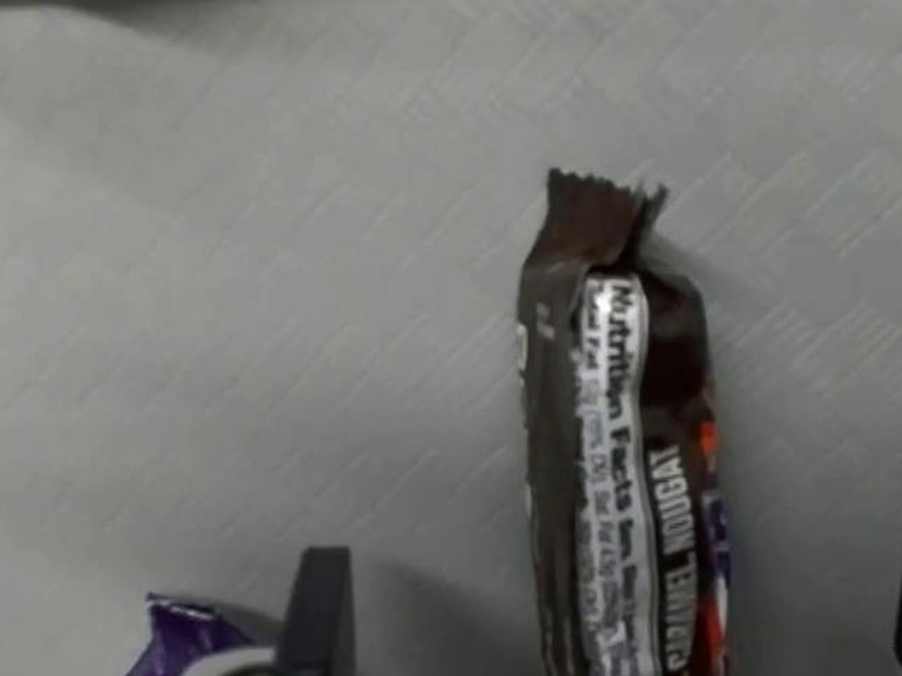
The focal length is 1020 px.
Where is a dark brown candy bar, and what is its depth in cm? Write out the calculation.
Position in the image: (615, 358)
Endpoints: (530, 496), (717, 480)
Size in the image = √((717 - 530)² + (496 - 480)²) = 188 px
Real size ≈ 2.8 cm
Distance from the camera = focal length × real size / size in the image = 1020 × 2.8 / 188 = 15.2 cm
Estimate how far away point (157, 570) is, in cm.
18.6
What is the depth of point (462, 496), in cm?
17.9
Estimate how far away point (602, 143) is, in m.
0.16
